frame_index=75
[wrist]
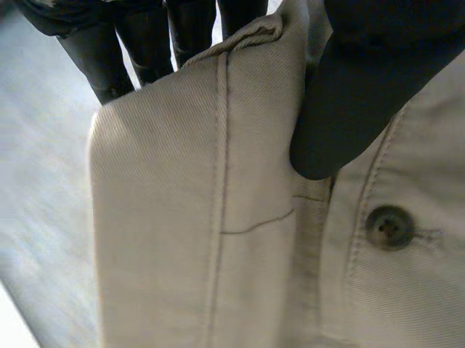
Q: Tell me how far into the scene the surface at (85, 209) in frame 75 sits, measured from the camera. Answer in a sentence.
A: It's 67.4 cm away.
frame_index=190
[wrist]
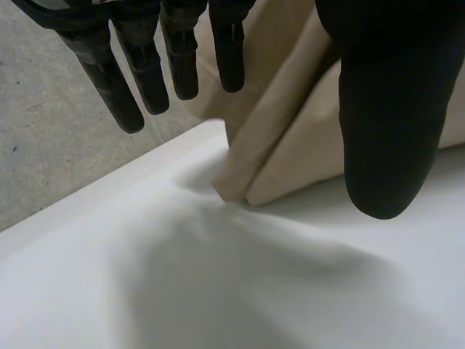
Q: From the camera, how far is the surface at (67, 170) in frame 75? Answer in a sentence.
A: The camera is 72.0 cm from the surface at (67, 170) in frame 75.
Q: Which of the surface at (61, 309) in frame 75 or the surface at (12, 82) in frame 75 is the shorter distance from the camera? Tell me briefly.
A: The surface at (61, 309) in frame 75, it seems.
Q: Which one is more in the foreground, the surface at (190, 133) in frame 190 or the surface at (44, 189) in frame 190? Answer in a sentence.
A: Pretty sure it's the surface at (44, 189) in frame 190.
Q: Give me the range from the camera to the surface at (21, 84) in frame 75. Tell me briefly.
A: About 82.6 cm.
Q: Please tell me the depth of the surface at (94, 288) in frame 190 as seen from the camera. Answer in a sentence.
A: It's about 18.6 cm away.
